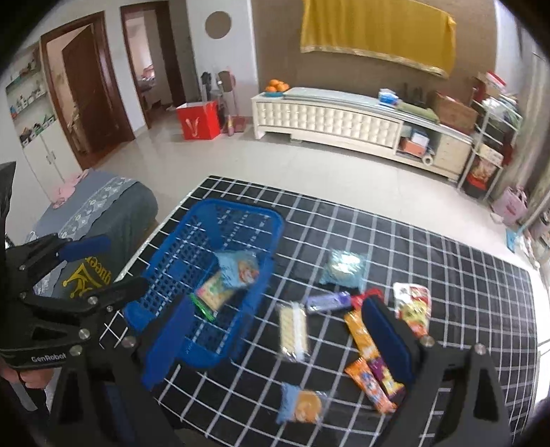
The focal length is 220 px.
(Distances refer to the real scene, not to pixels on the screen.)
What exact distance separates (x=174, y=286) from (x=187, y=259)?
0.058m

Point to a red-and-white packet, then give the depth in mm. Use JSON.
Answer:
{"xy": [412, 307], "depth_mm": 323}

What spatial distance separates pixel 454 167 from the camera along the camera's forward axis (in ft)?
3.953

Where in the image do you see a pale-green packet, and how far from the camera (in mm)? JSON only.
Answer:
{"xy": [342, 267], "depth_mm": 380}

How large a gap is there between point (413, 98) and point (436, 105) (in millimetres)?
213

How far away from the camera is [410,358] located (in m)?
0.057

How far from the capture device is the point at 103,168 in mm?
1923

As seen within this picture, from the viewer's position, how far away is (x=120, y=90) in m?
1.844

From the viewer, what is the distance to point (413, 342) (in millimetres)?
64

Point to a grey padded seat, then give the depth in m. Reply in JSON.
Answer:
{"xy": [110, 214], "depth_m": 0.619}

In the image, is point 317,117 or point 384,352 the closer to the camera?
point 384,352

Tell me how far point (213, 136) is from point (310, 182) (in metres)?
1.141

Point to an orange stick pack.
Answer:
(361, 334)

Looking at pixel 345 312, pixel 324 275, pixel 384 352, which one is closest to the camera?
pixel 384 352

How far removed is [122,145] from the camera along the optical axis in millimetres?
2298

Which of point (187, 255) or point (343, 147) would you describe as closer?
point (187, 255)

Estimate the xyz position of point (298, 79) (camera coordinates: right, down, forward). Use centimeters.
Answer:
(19.7, -126.8, 160.1)

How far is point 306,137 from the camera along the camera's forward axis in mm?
1606

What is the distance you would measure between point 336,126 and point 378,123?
31.7 cm

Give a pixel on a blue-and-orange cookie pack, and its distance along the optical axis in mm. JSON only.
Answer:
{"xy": [301, 406], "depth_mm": 228}

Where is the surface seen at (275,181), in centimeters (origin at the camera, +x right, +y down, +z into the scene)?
(0.2, -26.3, 135.7)

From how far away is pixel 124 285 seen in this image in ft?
0.368

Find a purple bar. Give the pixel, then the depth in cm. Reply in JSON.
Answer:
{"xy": [327, 300], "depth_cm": 35.2}
